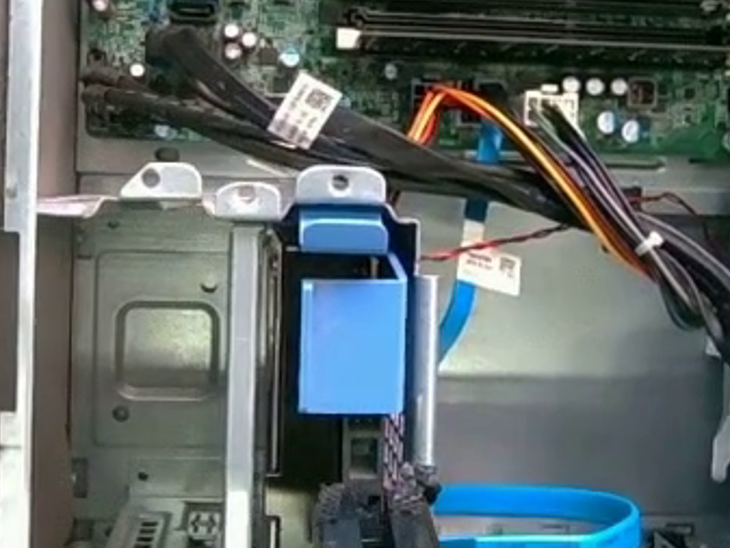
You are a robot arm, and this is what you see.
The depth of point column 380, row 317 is 7 inches.
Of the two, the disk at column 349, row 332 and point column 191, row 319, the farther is point column 191, row 319.
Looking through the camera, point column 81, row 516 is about 12 inches away.
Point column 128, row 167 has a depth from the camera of 12 inches.
